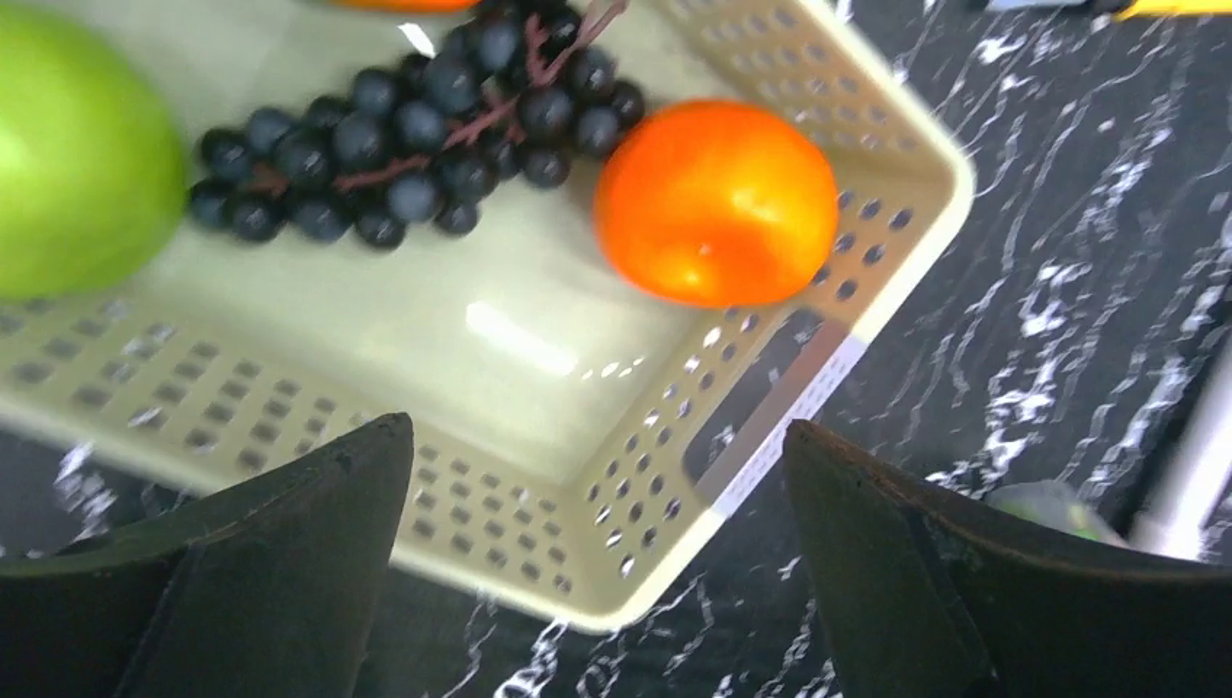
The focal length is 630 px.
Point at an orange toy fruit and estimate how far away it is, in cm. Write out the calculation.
Location: (716, 195)
Edge pixels: (594, 203), (836, 203)
Size in the image = 836 - 594 = 242 px
True size ≈ 7.9 cm
Distance from the camera = focal length · true size / size in the image = 630 · 7.9 / 242 = 20.6 cm
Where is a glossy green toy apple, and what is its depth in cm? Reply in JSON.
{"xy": [92, 149], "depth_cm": 15.6}
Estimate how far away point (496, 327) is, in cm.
26.3
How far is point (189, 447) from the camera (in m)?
0.18
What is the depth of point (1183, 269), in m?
0.35
